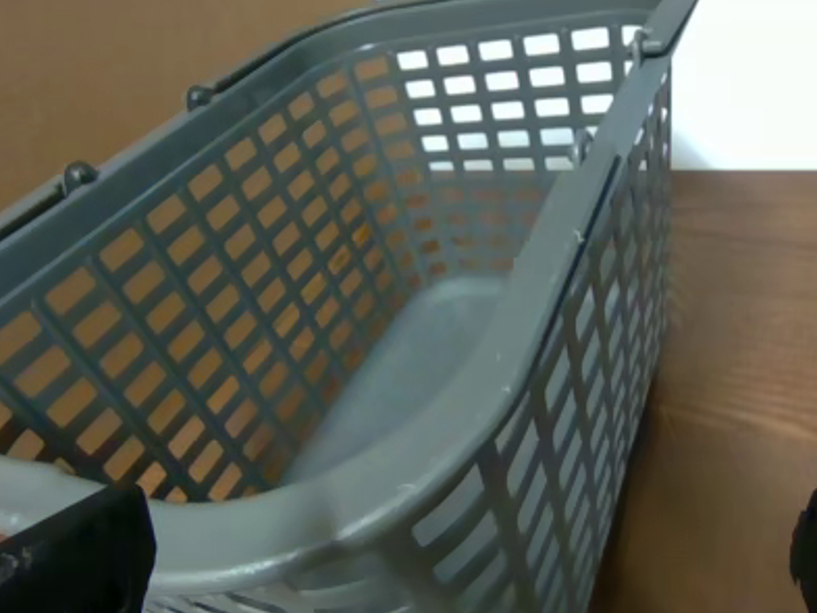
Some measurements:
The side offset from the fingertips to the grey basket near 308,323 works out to 115 millimetres to the left.
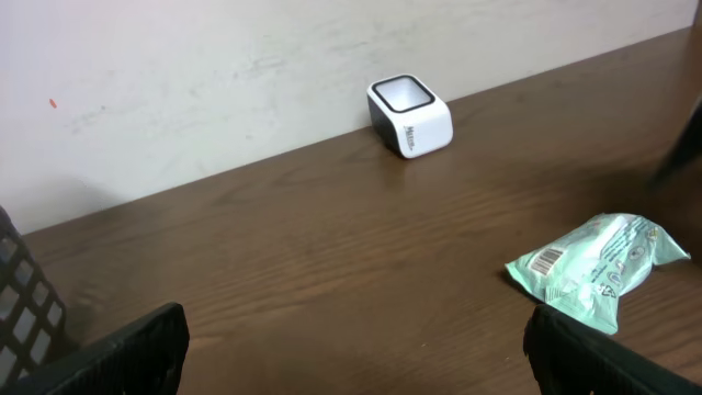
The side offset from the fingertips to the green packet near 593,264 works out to 187 millimetres to the right.
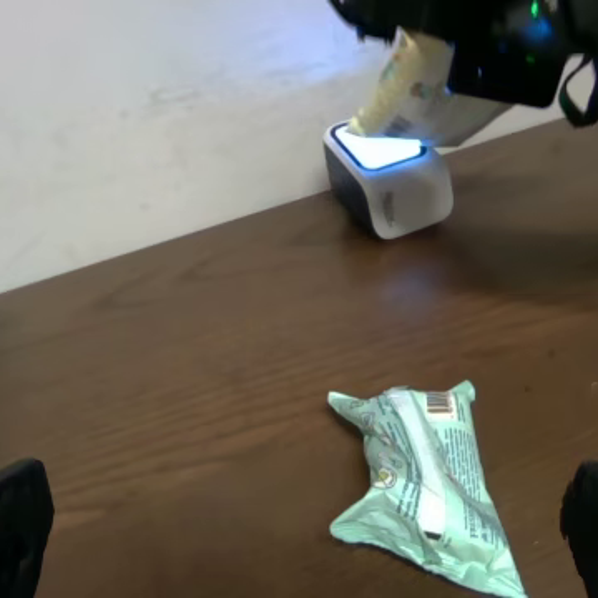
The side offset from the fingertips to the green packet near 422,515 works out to 52 millimetres to the right.
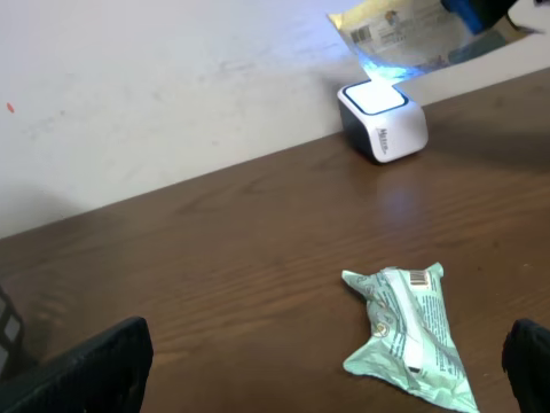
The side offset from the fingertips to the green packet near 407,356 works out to 52 millimetres to the right.
